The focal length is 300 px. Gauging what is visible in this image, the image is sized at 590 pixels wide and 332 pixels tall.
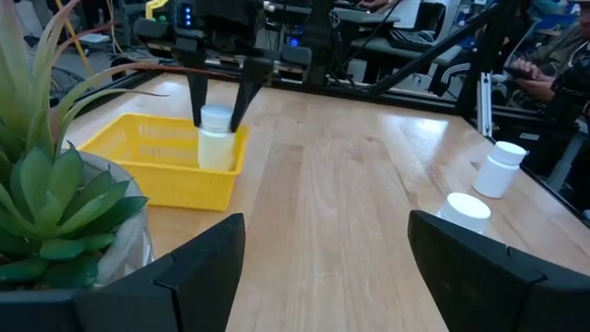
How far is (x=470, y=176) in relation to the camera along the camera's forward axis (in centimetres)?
44.8

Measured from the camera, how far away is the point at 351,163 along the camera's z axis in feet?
1.43

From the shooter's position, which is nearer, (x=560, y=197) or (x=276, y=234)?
(x=276, y=234)

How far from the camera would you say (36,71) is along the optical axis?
117mm

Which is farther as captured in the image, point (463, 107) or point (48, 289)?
point (463, 107)

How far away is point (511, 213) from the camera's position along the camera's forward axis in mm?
377

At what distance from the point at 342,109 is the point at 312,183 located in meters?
0.30

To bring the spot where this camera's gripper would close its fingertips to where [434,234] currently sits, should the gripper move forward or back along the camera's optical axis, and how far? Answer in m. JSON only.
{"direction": "back", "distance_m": 0.021}

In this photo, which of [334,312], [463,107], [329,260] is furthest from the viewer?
[463,107]

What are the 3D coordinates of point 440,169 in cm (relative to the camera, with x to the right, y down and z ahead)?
(21.9, 0.0, 45.6)

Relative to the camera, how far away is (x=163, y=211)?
0.979 ft

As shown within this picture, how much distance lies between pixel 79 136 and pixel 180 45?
0.731 ft

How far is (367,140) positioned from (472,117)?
340mm

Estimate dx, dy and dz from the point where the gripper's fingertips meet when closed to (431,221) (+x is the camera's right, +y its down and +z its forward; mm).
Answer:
(32, -3, -17)

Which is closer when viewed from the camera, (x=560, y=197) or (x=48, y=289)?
(x=48, y=289)

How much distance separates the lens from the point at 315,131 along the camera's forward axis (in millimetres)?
517

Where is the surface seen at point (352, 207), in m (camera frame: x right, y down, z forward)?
(0.063, 0.045, 0.344)

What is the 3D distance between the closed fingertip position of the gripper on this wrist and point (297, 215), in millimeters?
212

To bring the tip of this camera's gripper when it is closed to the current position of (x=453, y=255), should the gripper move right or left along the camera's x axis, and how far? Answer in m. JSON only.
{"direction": "right", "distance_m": 0.032}

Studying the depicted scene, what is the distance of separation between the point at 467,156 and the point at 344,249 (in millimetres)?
349

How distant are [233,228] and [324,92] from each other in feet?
2.12

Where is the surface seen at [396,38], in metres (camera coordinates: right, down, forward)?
(0.369, -0.486, 1.102)

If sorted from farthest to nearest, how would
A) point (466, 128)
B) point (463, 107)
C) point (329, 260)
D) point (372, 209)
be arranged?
point (463, 107)
point (466, 128)
point (372, 209)
point (329, 260)

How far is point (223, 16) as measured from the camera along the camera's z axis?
27.6cm

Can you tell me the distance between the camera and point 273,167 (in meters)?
0.40

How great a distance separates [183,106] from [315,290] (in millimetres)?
423

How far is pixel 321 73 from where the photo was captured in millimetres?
691
